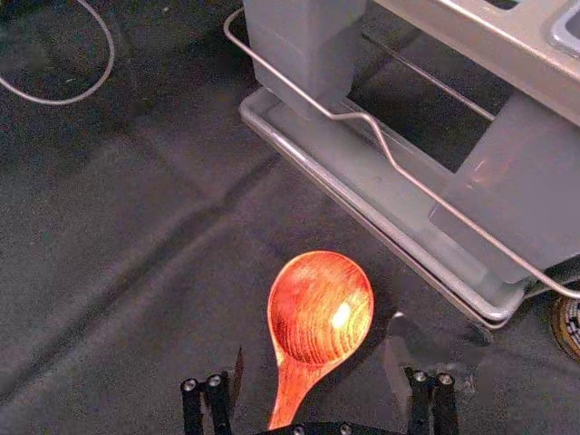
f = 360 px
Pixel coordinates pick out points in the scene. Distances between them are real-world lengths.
How far are the spot at pixel (465, 304) and the spot at pixel (510, 319) from each other? -> 32 millimetres
How far from the spot at pixel (136, 247) is the spot at pixel (438, 317)? -> 208 millimetres
Of the spot at pixel (438, 317) and the spot at pixel (199, 136), which has the smaller depth? -> The spot at pixel (438, 317)
How far from the camera would you say the spot at pixel (510, 319) is? -> 224 millimetres
Depth reading at the spot at pixel (526, 402)? -> 205 millimetres
Range to the spot at pixel (136, 247)? -> 251 millimetres
